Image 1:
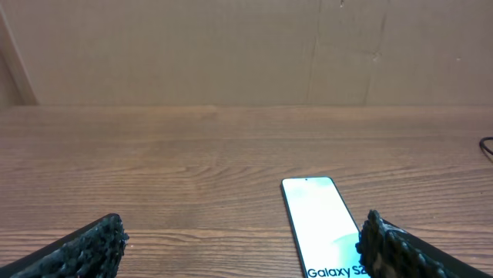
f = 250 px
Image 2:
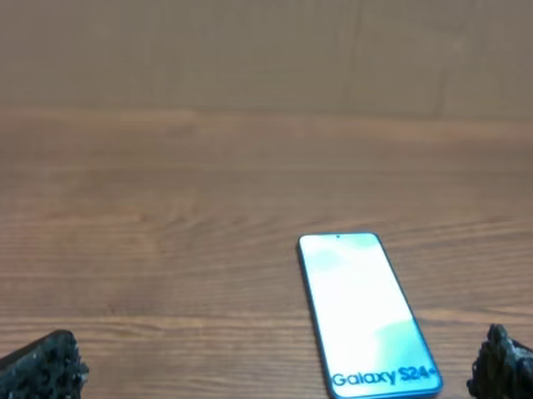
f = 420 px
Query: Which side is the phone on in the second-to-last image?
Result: right
